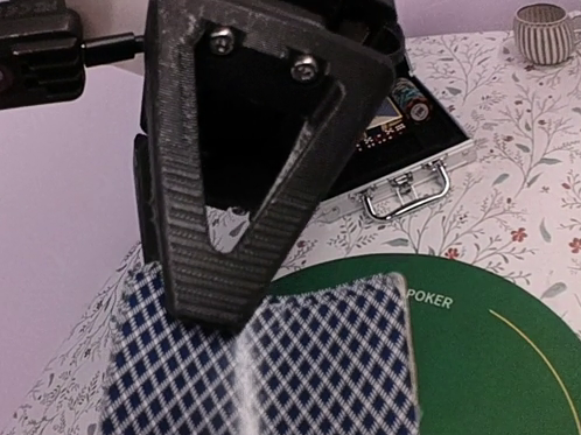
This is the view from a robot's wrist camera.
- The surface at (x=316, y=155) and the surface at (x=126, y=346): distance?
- 60 mm
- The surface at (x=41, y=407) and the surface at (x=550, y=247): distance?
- 708 mm
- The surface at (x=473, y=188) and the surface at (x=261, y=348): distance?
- 418 mm
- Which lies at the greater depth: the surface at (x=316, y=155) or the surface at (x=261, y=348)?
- The surface at (x=316, y=155)
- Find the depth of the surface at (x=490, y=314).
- 319 mm
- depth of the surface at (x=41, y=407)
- 484 mm
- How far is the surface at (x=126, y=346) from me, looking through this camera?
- 64 mm
